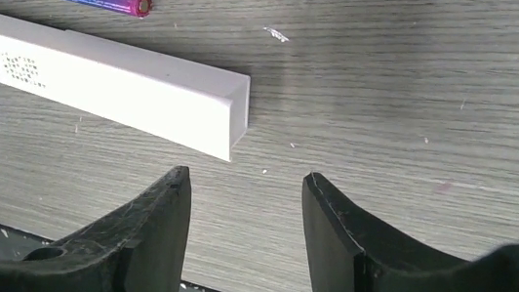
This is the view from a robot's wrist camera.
Euclidean distance, fingertips → the white bar near (170, 96)? 4.9 cm
